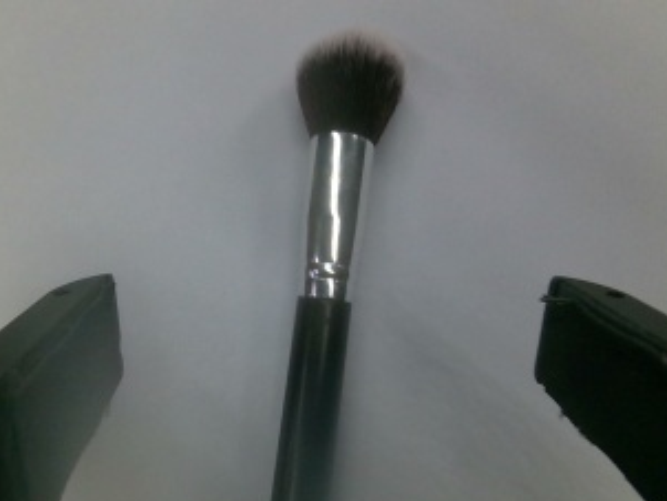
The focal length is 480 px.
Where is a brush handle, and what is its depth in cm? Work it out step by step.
Location: (321, 318)
Edge pixels: (283, 411), (337, 418)
Span in the image = sqrt((337 - 283)**2 + (418 - 411)**2) = 54 px
True span ~ 1.6 cm
Distance = focal length * true span / span in the image = 480 * 1.6 / 54 = 14.2 cm
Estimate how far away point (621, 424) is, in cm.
7.7
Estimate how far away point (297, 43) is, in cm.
17.4
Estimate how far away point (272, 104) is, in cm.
17.1
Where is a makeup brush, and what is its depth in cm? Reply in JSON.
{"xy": [352, 67], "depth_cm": 14.3}
